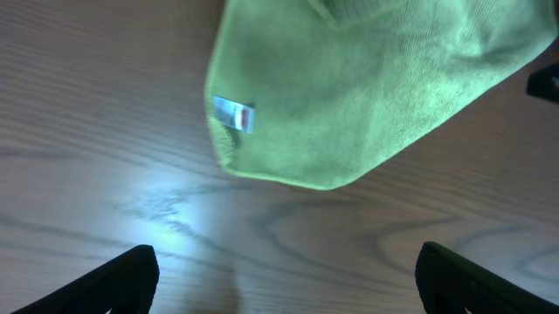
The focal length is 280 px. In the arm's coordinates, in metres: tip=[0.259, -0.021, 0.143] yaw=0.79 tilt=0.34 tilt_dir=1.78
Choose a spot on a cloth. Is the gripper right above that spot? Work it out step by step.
Cloth: at (354, 71)
Going straight down, the gripper lands at: (246, 164)
Gap right in the picture ≈ 0.094 m
Gap up in the picture ≈ 0.081 m
Picture right, in the arm's axes = (cos(yaw), sin(yaw)) = (cos(0.79), sin(0.79)) = (0.704, 0.710)
Picture up, in the arm's axes = (-sin(yaw), cos(yaw)) = (-0.710, 0.704)
Move = gap right × picture right + gap up × picture up = 0.094 × (0.704, 0.710) + 0.081 × (-0.710, 0.704) = (0.009, 0.124) m
New position = tip + move = (0.259, -0.021) + (0.009, 0.124) = (0.268, 0.103) m
Distance to move = √(0.009² + 0.124²) = 0.124 m
Lined up (within 0.02 m)? 0.124 ≥ 0.02, so no
